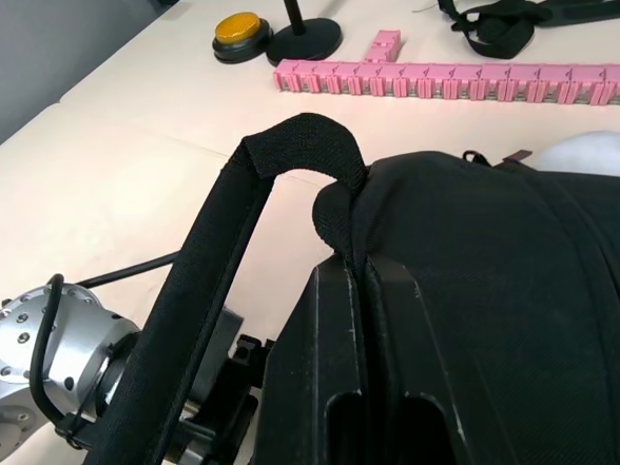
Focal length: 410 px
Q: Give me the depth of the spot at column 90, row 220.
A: Depth: 42.8 cm.
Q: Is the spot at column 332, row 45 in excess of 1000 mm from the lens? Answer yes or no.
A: no
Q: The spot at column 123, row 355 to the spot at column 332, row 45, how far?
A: Approximately 43.3 cm.
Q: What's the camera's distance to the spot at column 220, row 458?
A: 20.7 cm from the camera.
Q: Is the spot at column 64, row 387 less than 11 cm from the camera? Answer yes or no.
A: no
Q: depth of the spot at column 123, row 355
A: Around 21.2 cm.
